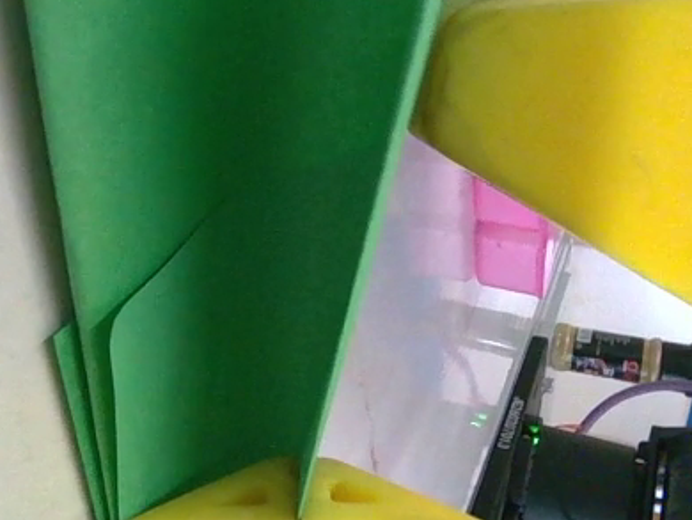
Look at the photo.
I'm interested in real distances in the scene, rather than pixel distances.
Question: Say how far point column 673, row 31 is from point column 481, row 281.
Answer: 18.5 centimetres

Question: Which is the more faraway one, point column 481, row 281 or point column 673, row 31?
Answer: point column 481, row 281

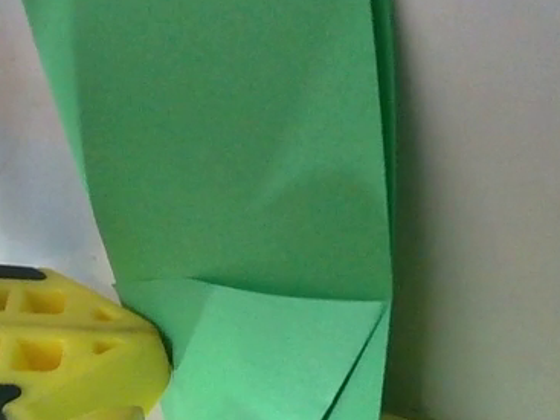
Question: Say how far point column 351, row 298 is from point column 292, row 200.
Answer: 1.7 centimetres

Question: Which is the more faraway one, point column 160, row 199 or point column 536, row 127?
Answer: point column 160, row 199

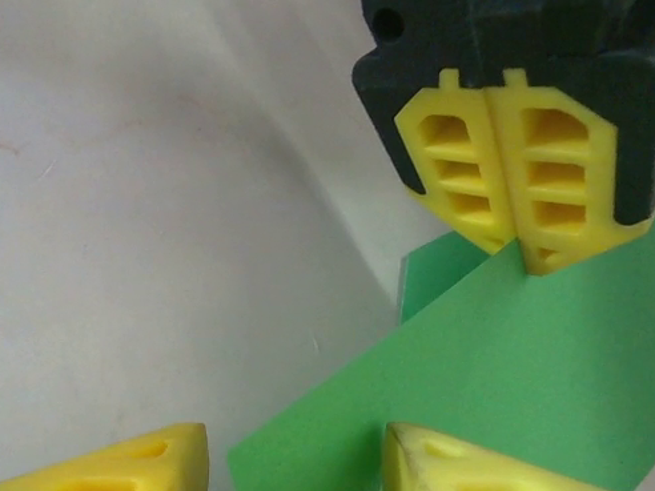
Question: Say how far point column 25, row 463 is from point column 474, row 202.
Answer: 11.4 centimetres

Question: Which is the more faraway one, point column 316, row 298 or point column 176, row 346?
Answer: point column 316, row 298

